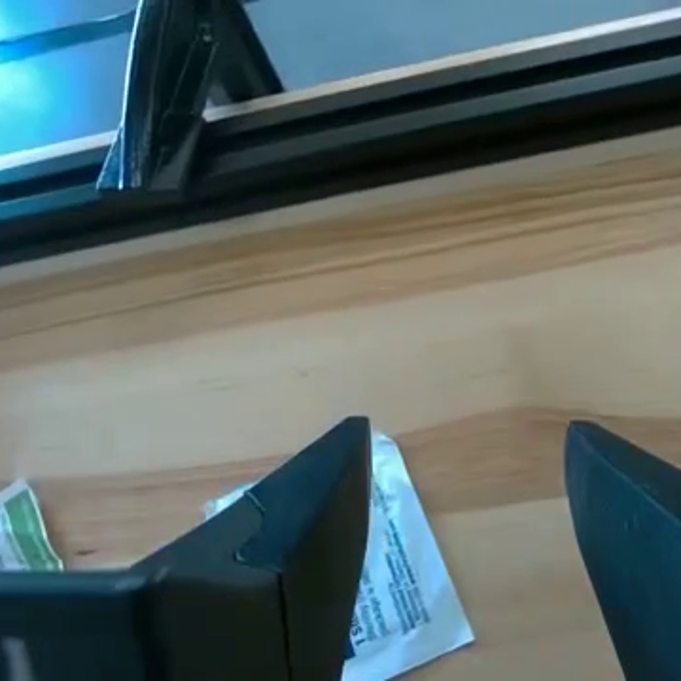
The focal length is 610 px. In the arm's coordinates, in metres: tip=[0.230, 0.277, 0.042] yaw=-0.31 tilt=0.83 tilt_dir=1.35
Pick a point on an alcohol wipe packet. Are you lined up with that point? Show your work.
Alcohol wipe packet: pixel (411, 627)
Where the gripper would land if lowered straight down: (482, 498)
Gap right in the picture ≈ -0.016 m
Gap up in the picture ≈ -0.026 m
Picture right, in the arm's axes = (cos(yaw), sin(yaw)) = (cos(-0.31), sin(-0.31)) = (0.952, -0.305)
Picture up, in the arm's axes = (-sin(yaw), cos(yaw)) = (0.305, 0.952)
Move = gap right * picture right + gap up * picture up = -0.016 * (0.952, -0.305) + (-0.026) * (0.305, 0.952) = (-0.023, -0.020) m
Target = tip + move = (0.230, 0.277) + (-0.023, -0.020) = (0.207, 0.257) m
Distance to move = sqrt((-0.023)^2 + (-0.020)^2) = 0.030 m
Lined up (within 0.02 m)? 0.030 >= 0.02, so no
